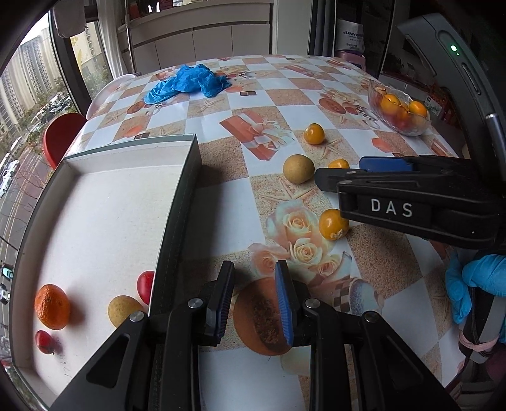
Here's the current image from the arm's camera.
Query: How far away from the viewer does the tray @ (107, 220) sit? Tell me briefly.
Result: It's 5.7 inches away.
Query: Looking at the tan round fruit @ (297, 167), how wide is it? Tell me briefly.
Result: Roughly 1.0 inches.
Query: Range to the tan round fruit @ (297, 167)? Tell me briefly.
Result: The depth is 6.0 inches.
